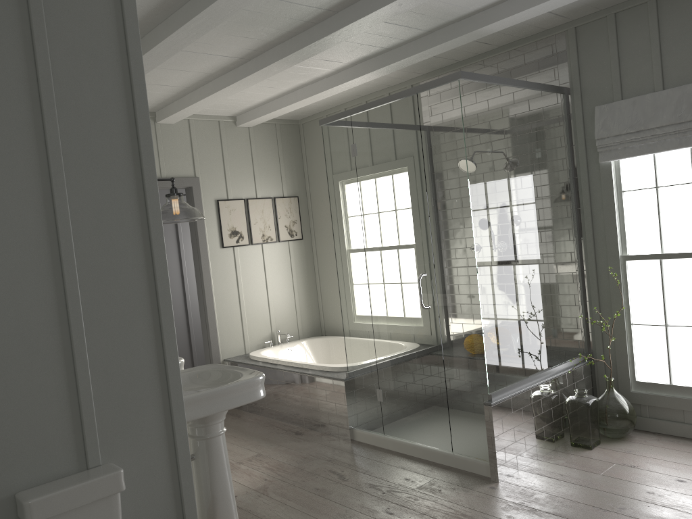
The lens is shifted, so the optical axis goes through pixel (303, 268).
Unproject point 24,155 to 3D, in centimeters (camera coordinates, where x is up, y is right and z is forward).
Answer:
(38, -94, 201)

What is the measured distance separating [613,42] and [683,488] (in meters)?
2.70

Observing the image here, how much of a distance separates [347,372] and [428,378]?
757mm

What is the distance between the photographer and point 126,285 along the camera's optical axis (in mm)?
2219

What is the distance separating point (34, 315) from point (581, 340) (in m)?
3.60

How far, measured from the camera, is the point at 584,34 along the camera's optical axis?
3.99m

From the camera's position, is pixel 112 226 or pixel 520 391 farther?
pixel 520 391

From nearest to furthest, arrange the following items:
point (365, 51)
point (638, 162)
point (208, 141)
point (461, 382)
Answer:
point (461, 382) → point (638, 162) → point (365, 51) → point (208, 141)

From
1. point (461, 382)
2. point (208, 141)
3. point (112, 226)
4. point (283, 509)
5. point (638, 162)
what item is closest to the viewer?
point (112, 226)

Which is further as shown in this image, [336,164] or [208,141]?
[208,141]

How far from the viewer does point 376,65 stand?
438cm

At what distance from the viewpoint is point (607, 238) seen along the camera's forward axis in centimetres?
401

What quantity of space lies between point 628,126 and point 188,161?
3577mm

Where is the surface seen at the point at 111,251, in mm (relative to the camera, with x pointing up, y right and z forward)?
(65, -705, 2189)

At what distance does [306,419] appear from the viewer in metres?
4.78

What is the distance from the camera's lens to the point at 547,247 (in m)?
3.93

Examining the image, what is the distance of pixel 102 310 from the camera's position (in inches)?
85.0

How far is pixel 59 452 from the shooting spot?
205 centimetres

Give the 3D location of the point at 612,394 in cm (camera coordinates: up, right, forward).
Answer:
(-82, 200, 388)

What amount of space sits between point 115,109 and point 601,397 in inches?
136

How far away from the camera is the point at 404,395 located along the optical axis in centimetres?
400

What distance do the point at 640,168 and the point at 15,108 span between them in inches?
144

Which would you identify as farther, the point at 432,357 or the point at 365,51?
the point at 365,51
